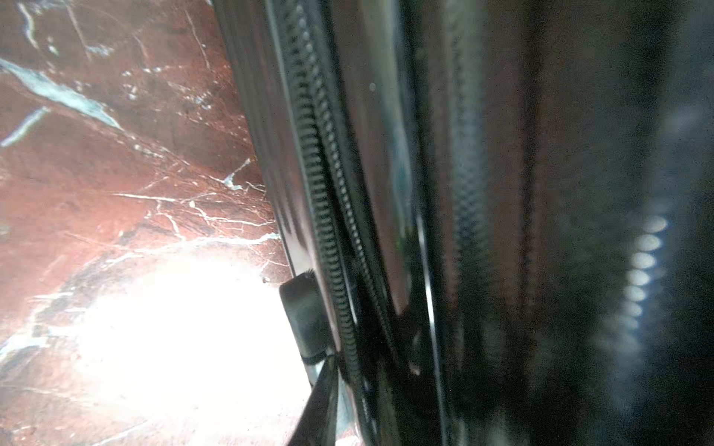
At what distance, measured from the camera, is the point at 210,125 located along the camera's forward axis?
142 millimetres

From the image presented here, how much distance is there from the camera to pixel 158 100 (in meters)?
0.128

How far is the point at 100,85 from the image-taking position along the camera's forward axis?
116mm

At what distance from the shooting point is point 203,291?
6.06 inches

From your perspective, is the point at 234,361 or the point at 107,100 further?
the point at 234,361

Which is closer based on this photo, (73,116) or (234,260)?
(73,116)

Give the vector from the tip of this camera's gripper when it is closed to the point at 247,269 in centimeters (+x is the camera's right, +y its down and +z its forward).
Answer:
(-7.2, -2.1, 7.1)

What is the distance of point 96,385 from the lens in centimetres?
13.3

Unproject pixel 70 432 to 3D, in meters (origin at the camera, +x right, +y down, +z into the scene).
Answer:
(-0.150, 0.103, 0.131)

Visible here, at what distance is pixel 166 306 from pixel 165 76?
11.8 cm

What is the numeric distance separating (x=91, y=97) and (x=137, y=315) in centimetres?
10.5

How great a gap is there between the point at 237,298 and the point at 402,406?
13.4cm

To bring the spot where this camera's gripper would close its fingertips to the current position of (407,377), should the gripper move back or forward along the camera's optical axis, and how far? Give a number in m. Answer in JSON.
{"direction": "back", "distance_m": 0.025}

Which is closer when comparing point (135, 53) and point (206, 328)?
point (135, 53)

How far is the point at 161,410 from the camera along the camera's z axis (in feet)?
0.500

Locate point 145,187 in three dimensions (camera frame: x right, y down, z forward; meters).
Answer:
(-0.111, -0.017, 0.131)

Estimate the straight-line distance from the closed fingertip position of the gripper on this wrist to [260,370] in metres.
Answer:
0.124

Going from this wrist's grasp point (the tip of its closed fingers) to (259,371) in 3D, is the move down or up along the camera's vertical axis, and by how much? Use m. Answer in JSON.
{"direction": "down", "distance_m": 0.052}

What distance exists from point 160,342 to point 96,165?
9.6cm

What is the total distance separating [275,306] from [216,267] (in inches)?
1.92

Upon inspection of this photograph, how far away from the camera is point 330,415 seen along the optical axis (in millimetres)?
71

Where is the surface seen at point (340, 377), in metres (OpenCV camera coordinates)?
(-0.005, 0.049, 0.084)

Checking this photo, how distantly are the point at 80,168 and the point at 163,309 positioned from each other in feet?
0.256

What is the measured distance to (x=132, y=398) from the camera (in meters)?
0.143

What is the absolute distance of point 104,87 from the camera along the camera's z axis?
0.117m
